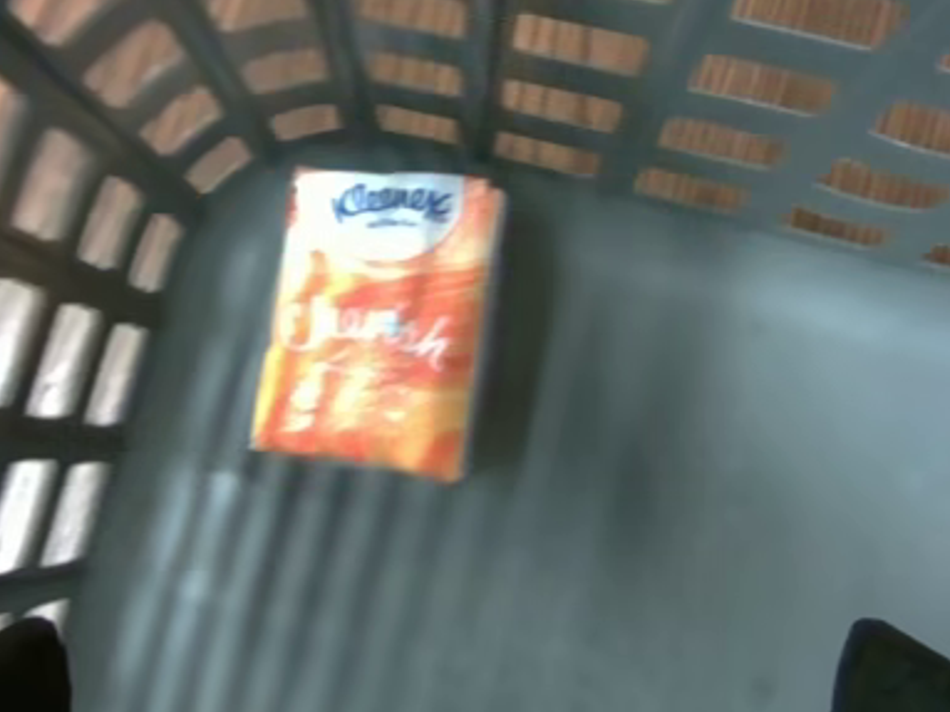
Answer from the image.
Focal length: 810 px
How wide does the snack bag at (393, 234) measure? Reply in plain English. Roughly 52 millimetres.
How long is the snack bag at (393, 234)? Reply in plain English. I'd guess 74 millimetres.
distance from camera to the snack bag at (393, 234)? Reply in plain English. The camera is 203 millimetres from the snack bag at (393, 234).
